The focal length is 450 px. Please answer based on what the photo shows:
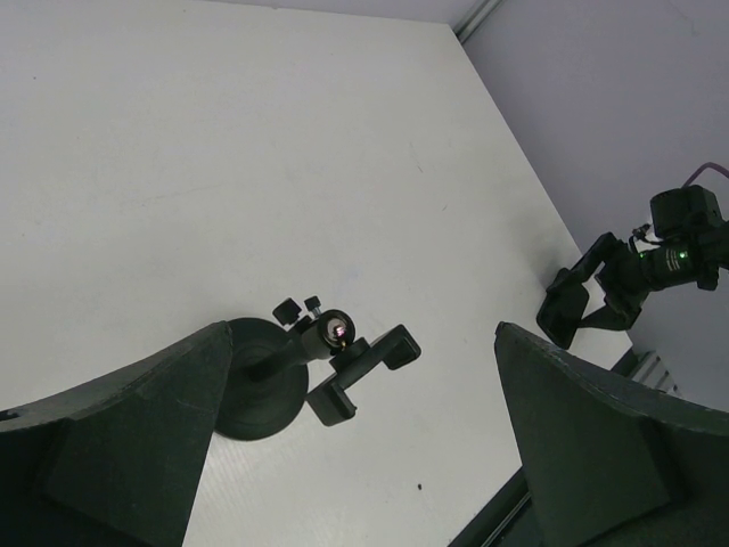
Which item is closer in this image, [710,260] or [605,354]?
[710,260]

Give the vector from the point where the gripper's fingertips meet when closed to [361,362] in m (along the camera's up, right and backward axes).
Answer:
(-0.032, -0.002, -0.117)

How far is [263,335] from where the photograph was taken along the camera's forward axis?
1.413ft

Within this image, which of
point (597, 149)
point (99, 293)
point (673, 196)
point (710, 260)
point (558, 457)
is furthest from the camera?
point (597, 149)

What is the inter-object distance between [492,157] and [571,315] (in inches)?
11.57

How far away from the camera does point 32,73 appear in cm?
41.3

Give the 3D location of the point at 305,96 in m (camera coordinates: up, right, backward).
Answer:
(0.244, -0.082, -0.589)

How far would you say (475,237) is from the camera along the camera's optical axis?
667mm

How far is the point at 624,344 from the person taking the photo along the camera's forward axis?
0.777 metres

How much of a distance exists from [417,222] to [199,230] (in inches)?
11.45

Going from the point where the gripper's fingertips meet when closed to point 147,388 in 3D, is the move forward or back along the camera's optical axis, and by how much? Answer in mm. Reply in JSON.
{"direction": "back", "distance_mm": 57}

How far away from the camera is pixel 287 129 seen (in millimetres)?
552

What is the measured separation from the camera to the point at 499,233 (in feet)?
2.302

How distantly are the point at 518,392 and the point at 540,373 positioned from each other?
1.8 centimetres

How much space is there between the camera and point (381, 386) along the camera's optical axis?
0.490 meters

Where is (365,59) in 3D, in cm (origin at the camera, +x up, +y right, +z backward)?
(33.9, -0.4, -68.3)

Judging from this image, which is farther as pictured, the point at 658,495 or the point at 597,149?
the point at 597,149

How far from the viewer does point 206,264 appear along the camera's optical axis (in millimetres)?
436

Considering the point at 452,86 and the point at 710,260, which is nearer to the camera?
the point at 710,260

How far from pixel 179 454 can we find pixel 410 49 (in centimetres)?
79.4

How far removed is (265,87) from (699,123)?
25.35 inches

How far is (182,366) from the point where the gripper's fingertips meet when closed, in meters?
0.059

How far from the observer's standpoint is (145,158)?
44.1 centimetres

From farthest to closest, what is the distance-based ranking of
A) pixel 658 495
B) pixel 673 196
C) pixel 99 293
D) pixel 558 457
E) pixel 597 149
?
pixel 597 149 > pixel 673 196 > pixel 99 293 > pixel 558 457 > pixel 658 495

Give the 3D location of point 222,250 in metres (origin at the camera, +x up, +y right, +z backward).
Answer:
(0.031, -0.146, -0.450)

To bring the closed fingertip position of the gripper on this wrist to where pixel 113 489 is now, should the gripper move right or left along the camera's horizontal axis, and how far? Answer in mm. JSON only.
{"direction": "left", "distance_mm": 45}

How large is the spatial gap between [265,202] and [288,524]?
12.72 inches
